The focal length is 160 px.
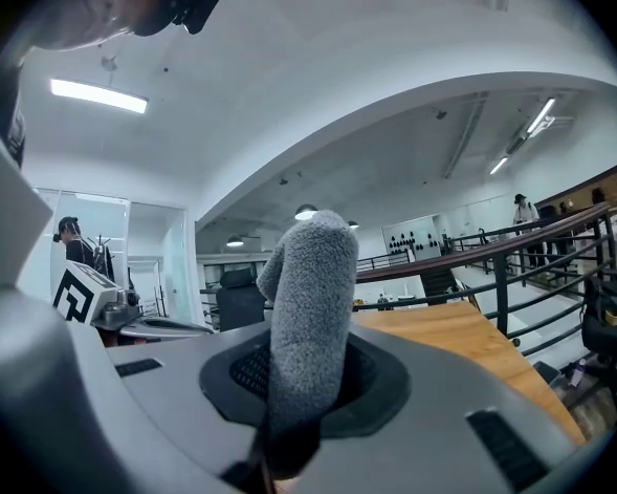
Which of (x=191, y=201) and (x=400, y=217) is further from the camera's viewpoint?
(x=400, y=217)

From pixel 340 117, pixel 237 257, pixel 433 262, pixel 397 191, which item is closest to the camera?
pixel 433 262

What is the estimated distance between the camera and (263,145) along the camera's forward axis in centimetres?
150.5

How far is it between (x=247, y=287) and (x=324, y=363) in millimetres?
1435

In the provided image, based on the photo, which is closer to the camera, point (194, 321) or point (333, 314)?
point (333, 314)

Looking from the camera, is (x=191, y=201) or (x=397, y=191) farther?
(x=397, y=191)

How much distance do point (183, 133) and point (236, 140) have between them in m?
0.840

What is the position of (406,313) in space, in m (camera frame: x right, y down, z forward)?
(0.504, 0.343, 0.704)

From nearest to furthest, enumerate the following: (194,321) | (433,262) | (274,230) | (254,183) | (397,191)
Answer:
(433,262) < (254,183) < (194,321) < (397,191) < (274,230)

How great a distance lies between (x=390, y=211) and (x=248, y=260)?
517.6 centimetres

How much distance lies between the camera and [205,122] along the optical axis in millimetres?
1549

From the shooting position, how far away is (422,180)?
3.928 metres

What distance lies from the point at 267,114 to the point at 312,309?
2.125 metres

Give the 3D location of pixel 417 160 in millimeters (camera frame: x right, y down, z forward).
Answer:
(2672, -2100, 3113)

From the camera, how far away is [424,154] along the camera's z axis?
287.8 cm

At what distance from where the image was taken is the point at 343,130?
3.747ft

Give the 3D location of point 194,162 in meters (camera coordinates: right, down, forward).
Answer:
(-1.912, -1.400, 2.112)

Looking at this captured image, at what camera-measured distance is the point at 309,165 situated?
3110 mm

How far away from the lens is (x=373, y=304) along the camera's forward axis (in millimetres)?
946

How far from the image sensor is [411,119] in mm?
1991

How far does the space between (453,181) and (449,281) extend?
3021 millimetres

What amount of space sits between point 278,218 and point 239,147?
143.80 inches

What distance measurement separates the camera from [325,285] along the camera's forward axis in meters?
0.069
